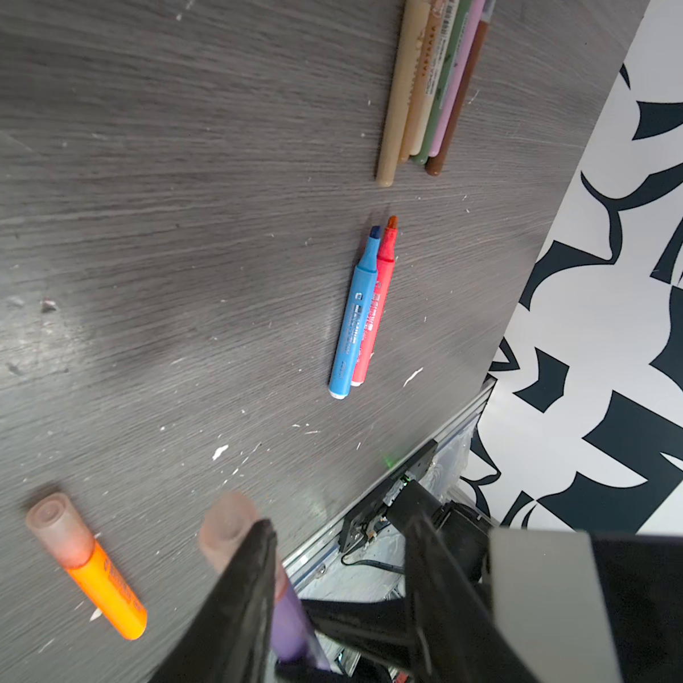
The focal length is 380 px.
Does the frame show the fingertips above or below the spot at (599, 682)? above
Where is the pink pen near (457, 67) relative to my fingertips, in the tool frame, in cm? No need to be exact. right 7 centimeters / up 11 centimeters / forward 19 centimeters
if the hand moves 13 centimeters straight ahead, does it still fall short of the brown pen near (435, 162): yes
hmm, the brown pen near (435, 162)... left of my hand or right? right
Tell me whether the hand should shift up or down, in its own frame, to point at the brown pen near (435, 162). up
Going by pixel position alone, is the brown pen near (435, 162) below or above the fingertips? above
